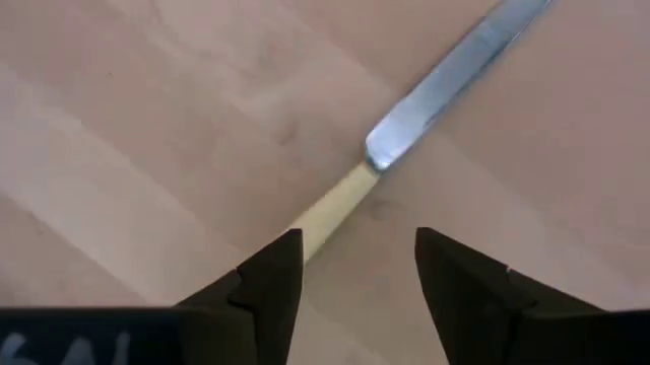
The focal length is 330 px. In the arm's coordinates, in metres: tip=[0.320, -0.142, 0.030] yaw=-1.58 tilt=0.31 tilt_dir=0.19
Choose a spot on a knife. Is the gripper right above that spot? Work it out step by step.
Knife: pixel (427, 101)
Going straight down, the gripper lands at: (355, 222)
Error right in the image ≈ 0.030 m
Error up in the image ≈ 0.051 m
Image right, in the arm's axes = (cos(yaw), sin(yaw)) = (cos(-1.58), sin(-1.58)) = (-0.009, -1.000)
Image up, in the arm's axes = (-sin(yaw), cos(yaw)) = (1.000, -0.009)
Move = error right × image right + error up × image up = 0.030 × (-0.009, -1.000) + 0.051 × (1.000, -0.009) = (0.051, -0.030) m
Target = tip + move = (0.320, -0.142) + (0.051, -0.030) = (0.371, -0.172) m
Length of the move = √(0.051² + (-0.030)²) = 0.059 m
Lined up (within 0.02 m)? 0.059 ≥ 0.02, so no
